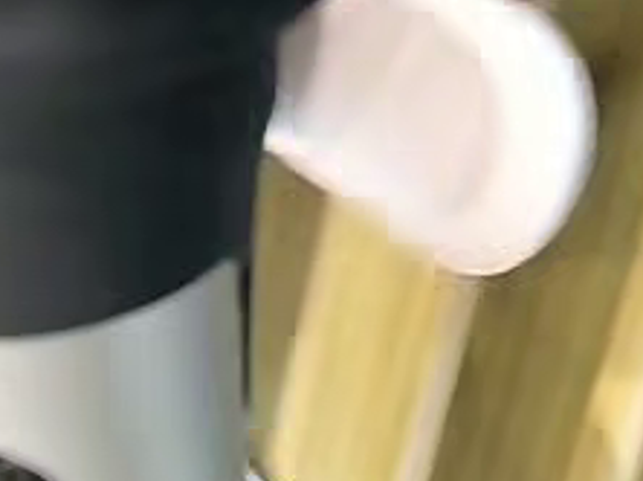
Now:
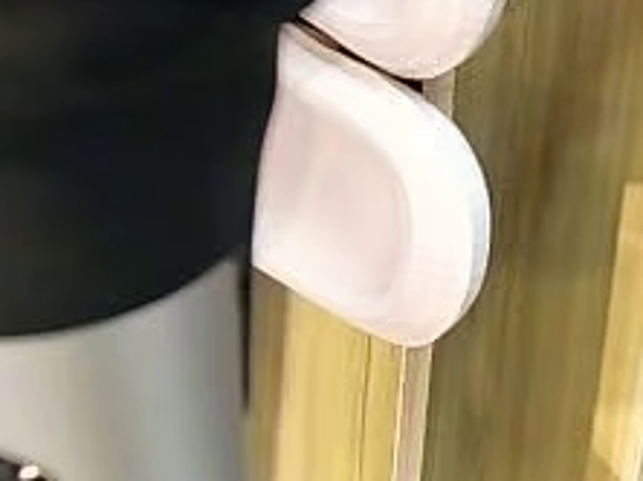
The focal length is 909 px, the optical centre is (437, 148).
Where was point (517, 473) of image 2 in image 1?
[507, 429]
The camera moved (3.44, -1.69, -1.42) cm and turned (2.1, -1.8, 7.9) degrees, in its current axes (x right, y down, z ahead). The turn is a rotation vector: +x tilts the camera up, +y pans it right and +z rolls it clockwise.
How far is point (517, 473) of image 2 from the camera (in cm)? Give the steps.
In image 1: (507, 429)
Lens distortion: small
Corrected for the turn = (507, 429) rotated by (-2.1, 1.8, -7.9) degrees = (578, 452)
Parallax in x = 578 - 517 = 61 px
Pixels from centre = 578 - 437 = 141 px
Depth = (focal length × move right - pixels from centre × move ahead) / parallax = (909 × 3.44 - 141 × (-1.42)) / 61 = (3126.96 - (-200.22)) / 61 = 3327.18 / 61 = 54.5 cm
